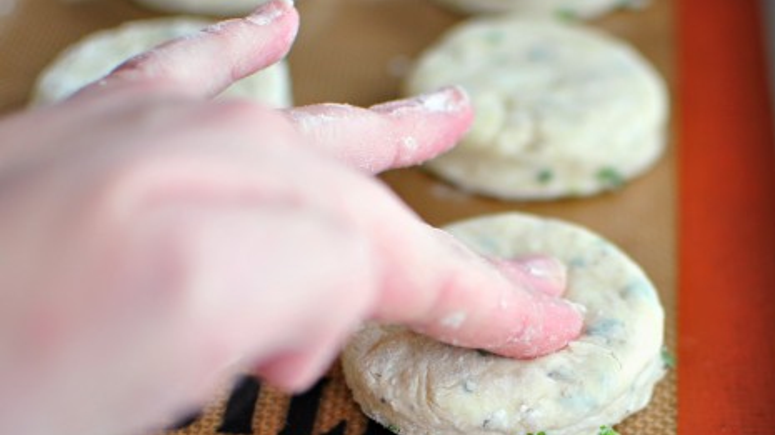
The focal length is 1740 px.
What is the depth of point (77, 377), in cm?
25.0
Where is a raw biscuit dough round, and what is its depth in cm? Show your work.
Position in the image: (522, 387)
Opposite edges: (369, 414), (662, 307)
Apparent size = sqrt((662 - 369)^2 + (414 - 307)^2) = 312 px
True size: about 6.2 cm
Distance from the camera = focal length * true size / apparent size = 1740 * 6.2 / 312 = 34.6 cm
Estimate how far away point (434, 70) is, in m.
0.431
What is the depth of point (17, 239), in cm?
25.0
